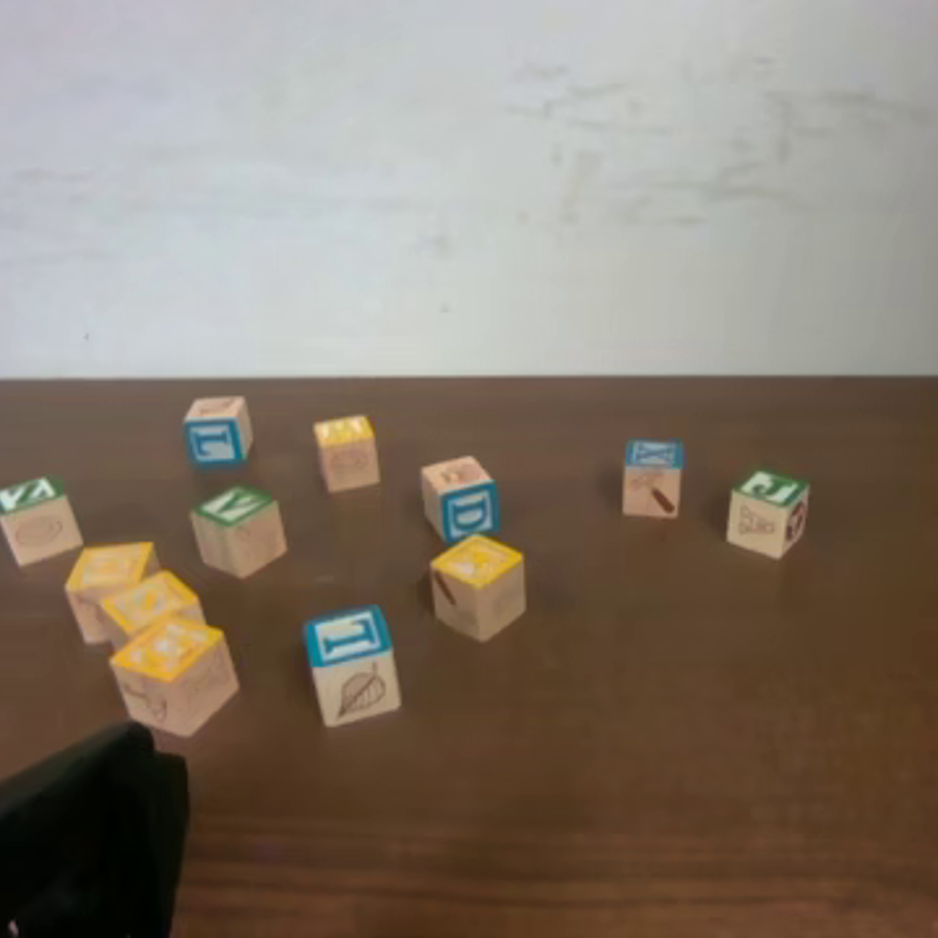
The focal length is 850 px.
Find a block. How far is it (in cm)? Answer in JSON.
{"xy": [350, 642], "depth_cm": 32.6}
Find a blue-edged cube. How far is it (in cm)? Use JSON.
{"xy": [214, 420], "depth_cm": 49.6}
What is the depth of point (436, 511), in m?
0.437
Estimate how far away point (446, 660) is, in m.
0.360
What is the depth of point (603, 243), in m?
0.582
